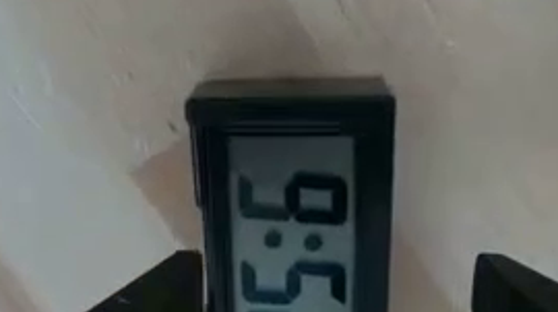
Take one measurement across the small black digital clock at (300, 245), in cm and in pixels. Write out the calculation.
Physical size ≈ 3.1 cm
Opposite edges: (205, 245), (387, 245)
Size in the image = 387 − 205 = 182 px
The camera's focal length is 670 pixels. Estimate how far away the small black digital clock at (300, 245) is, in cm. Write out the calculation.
Distance = focal length × physical size ÷ size in the image = 670 × 3.1 ÷ 182 = 11.4 cm
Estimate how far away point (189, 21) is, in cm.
11.5
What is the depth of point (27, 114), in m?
0.122
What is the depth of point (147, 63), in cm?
11.8
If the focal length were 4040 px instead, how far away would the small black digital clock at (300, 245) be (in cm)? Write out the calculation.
Distance = focal length × physical size ÷ size in the image = 4040 × 3.1 ÷ 182 = 68.8 cm
